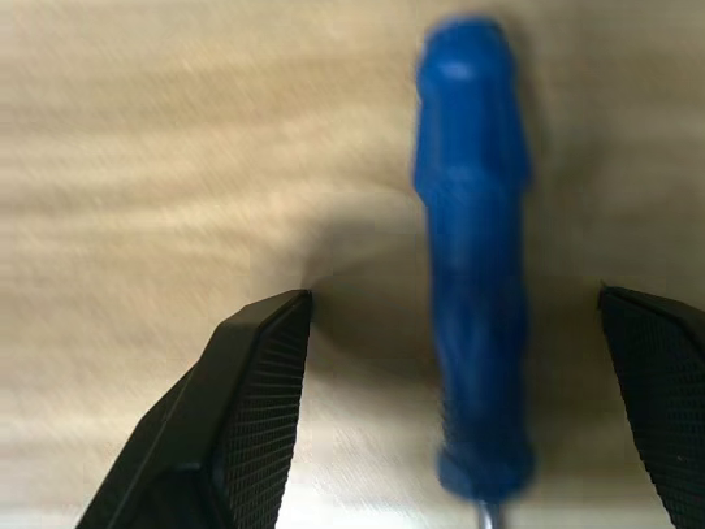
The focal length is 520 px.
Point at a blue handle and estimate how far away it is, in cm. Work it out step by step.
Pixel: (472, 156)
Opposite edges: (470, 18), (475, 499)
Apparent size = √((475 - 470)² + (499 - 18)²) = 481 px
True size ≈ 8.6 cm
Depth = focal length · true size / apparent size = 520 · 8.6 / 481 = 9.3 cm
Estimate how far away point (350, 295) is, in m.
0.105
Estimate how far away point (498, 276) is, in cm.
8.9
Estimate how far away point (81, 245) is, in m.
0.109
